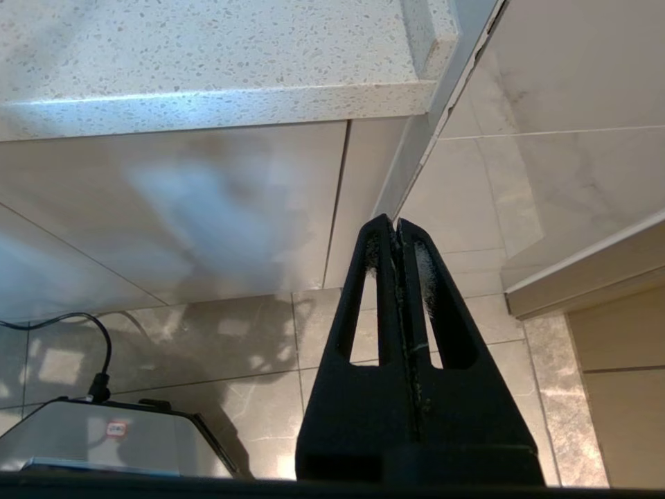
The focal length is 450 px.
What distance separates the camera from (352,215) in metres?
0.61

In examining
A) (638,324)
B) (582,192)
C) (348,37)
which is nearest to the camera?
(348,37)

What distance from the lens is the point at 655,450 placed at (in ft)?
3.25

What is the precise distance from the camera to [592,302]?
1.00 meters

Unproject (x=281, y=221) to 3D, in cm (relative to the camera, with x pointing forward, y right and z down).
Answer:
(60.6, -6.9, -3.7)

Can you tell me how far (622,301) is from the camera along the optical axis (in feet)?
3.32

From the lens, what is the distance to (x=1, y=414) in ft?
3.49

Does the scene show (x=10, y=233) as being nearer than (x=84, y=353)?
Yes

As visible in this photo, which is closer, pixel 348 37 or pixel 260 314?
pixel 348 37

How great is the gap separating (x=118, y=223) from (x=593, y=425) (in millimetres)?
1261

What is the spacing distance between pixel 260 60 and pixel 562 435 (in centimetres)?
124.4

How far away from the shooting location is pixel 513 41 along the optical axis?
25.4cm

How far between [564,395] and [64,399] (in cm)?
119.1

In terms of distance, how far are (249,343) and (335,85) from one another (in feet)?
3.07

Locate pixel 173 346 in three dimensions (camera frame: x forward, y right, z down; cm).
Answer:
(112.4, -39.6, 24.1)

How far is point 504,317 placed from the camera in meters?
1.20

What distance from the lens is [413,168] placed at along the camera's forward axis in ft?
1.32

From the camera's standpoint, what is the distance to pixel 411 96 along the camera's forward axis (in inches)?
12.44

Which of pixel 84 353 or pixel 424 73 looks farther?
pixel 84 353

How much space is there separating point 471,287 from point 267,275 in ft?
1.63

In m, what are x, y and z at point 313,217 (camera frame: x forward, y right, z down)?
(0.599, -0.025, -0.043)

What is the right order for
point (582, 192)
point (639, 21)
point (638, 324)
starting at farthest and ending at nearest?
1. point (638, 324)
2. point (582, 192)
3. point (639, 21)

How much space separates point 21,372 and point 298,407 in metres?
0.67
